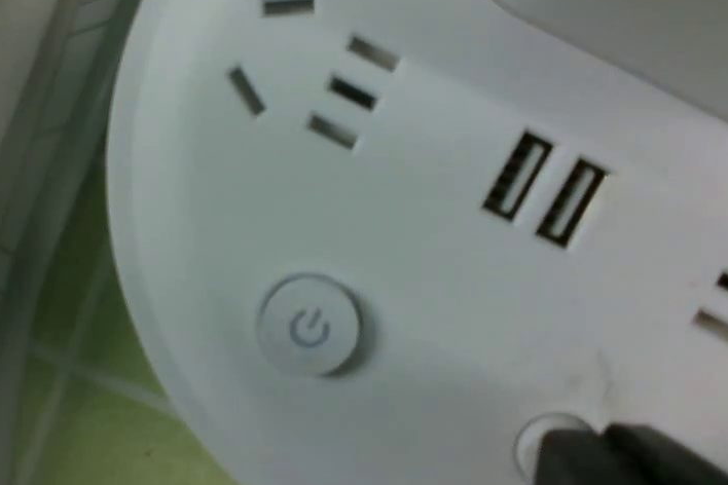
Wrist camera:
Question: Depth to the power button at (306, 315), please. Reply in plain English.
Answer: In camera coordinates, the power button at (306, 315) has a depth of 14.7 cm.

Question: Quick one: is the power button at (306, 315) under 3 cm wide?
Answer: yes

